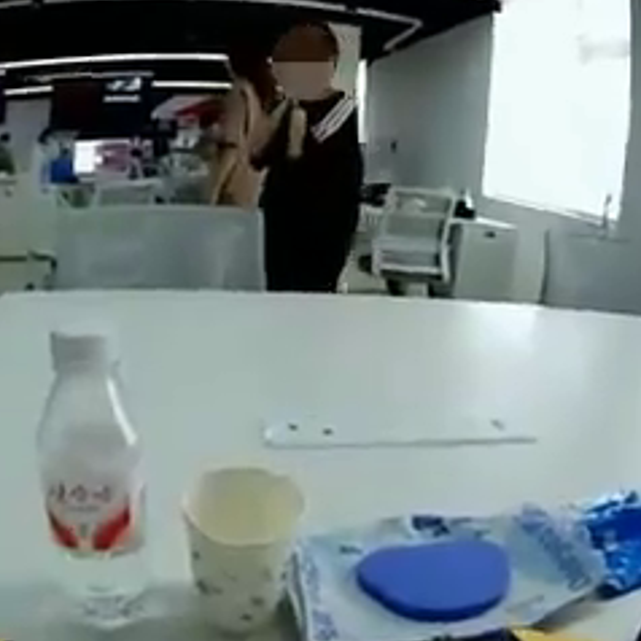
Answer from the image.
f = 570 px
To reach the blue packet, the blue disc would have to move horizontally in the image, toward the right.
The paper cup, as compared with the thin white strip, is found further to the left in the image.
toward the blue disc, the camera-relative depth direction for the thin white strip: closer
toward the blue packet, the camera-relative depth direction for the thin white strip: closer
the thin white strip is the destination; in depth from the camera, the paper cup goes farther
